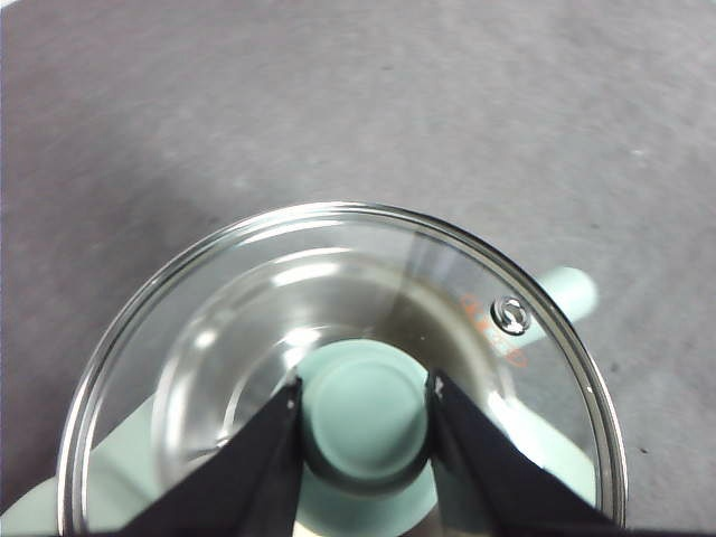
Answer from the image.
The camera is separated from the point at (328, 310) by 17.5 cm.
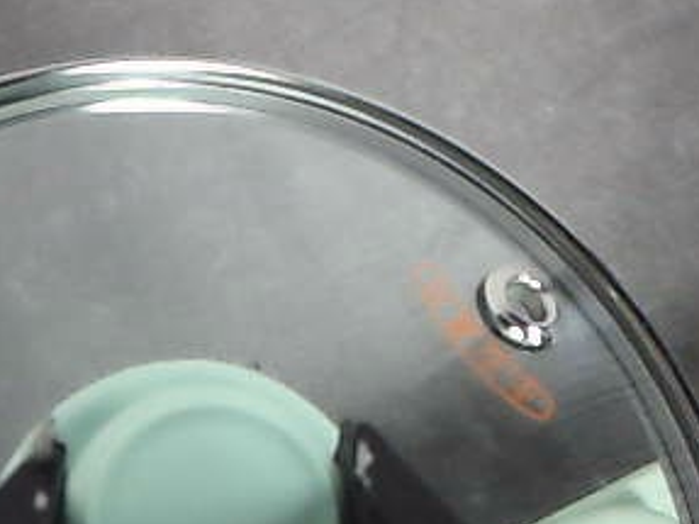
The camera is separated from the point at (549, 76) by 44.6 cm.
